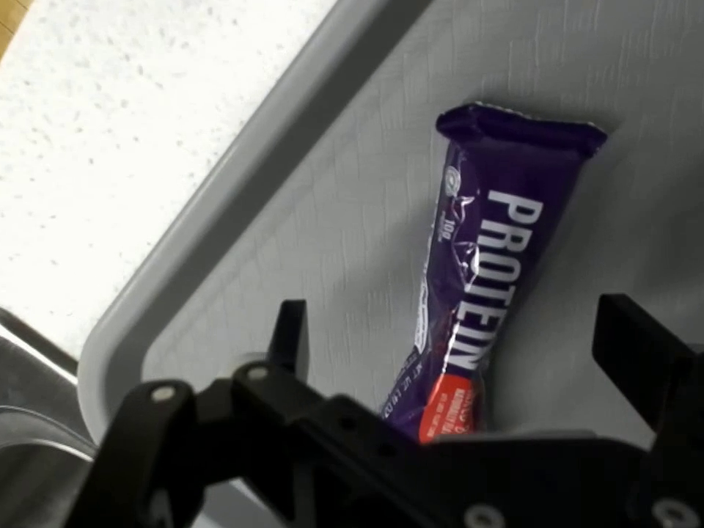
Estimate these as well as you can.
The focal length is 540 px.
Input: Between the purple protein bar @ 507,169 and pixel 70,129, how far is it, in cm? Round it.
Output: Around 16cm.
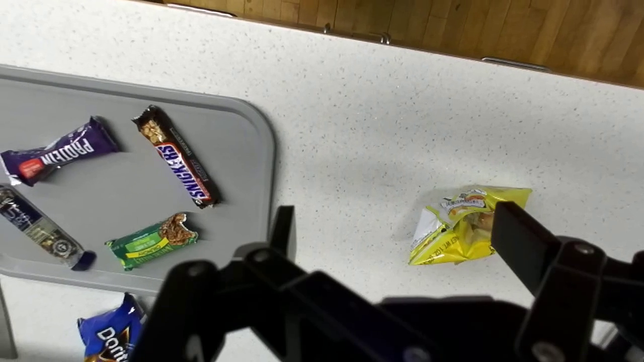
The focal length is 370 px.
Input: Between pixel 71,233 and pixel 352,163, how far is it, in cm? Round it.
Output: Around 40cm.
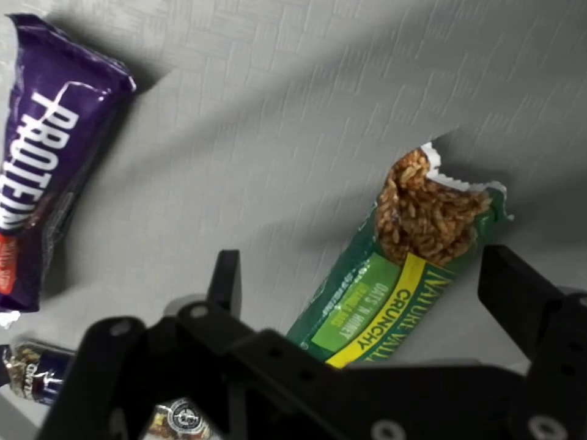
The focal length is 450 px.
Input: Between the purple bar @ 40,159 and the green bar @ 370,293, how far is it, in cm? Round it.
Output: Around 14cm.
